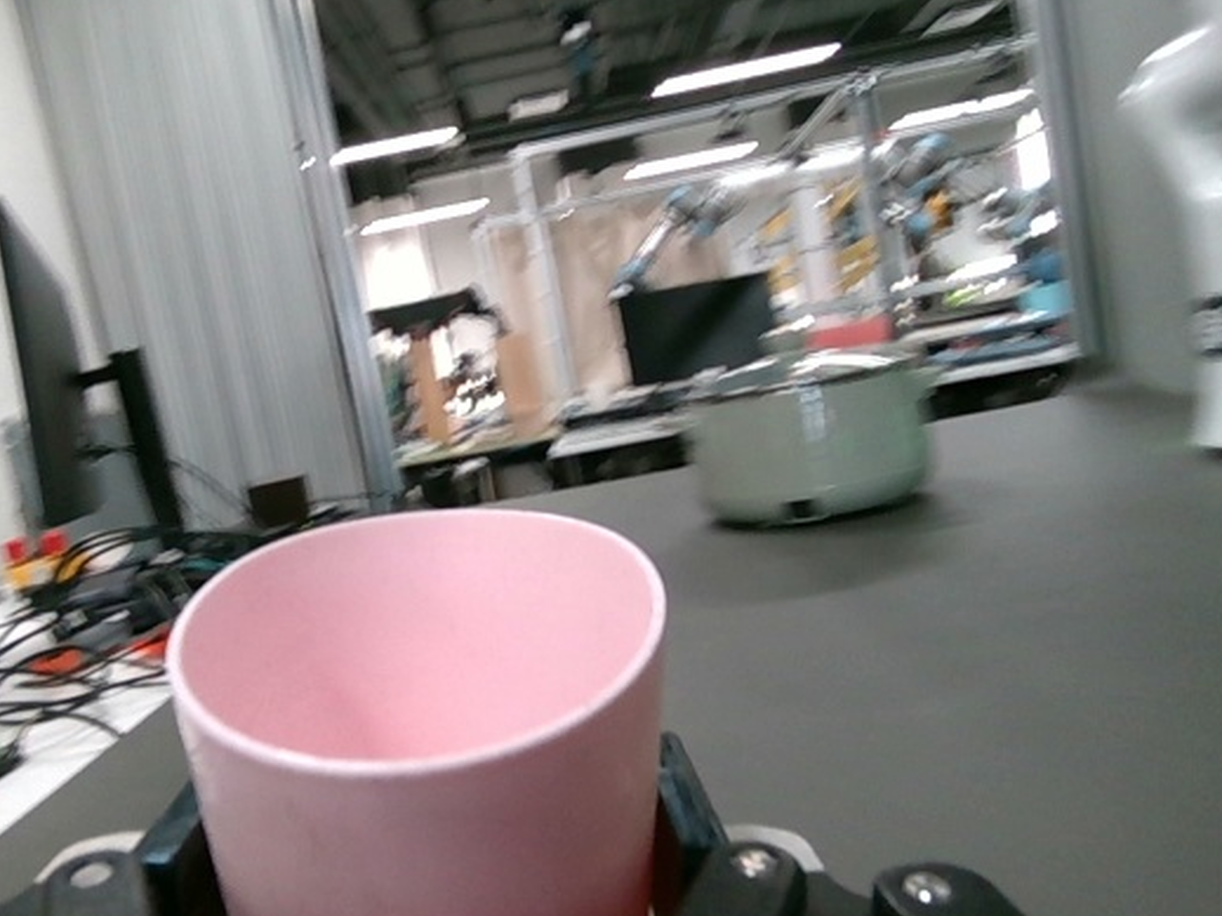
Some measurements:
> Along the viewing direction, how far away is the pink cup @ (422, 771)? Answer in inches.
3.6in.
> how wide is the grey pot @ (811, 434), more than 20in?
No.
